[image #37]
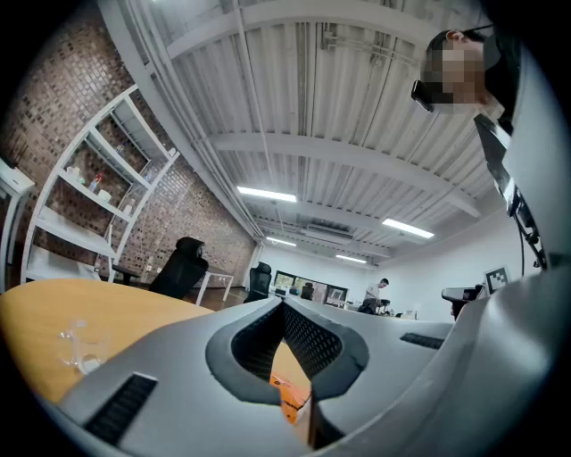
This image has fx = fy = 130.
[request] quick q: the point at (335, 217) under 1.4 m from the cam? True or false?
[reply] false
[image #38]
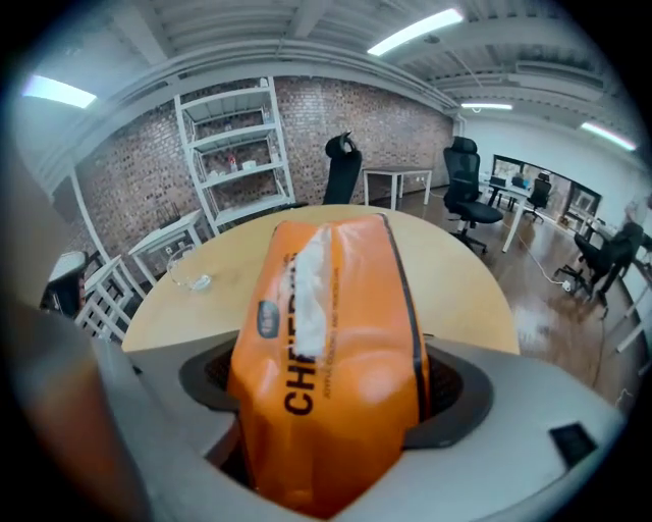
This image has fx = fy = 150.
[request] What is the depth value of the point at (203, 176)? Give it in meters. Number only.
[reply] 1.50
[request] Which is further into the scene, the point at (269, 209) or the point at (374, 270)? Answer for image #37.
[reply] point at (374, 270)
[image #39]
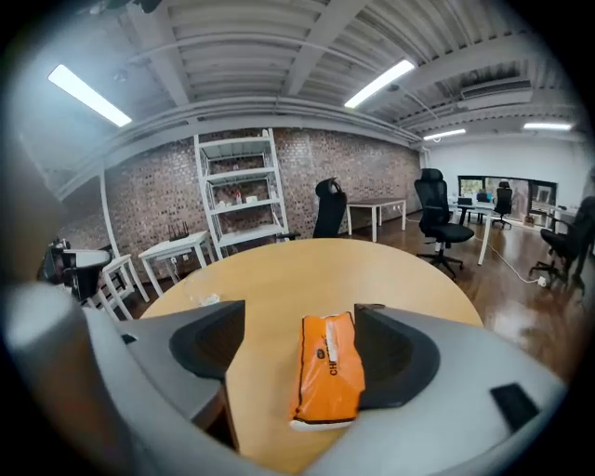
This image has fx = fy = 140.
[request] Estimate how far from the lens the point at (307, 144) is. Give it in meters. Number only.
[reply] 2.34
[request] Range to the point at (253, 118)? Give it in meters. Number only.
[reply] 1.91
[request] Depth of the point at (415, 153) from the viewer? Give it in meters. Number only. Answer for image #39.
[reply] 3.61
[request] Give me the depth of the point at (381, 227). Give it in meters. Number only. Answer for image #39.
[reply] 3.10
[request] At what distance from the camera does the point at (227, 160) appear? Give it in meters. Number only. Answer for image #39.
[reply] 1.93
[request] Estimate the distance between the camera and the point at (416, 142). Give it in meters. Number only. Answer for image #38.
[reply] 2.78
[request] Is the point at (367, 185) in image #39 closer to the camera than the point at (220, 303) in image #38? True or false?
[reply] false
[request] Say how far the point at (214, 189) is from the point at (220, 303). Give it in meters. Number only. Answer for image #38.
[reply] 2.16
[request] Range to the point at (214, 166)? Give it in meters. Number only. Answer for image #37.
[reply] 2.23
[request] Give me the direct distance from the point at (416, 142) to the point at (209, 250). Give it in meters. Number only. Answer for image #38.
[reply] 4.28
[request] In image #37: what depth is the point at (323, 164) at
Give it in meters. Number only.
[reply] 2.12
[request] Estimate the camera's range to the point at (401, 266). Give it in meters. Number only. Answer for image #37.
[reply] 3.41
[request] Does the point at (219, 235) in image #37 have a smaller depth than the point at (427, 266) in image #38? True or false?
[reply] false
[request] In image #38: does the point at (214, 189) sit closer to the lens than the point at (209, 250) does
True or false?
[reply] false
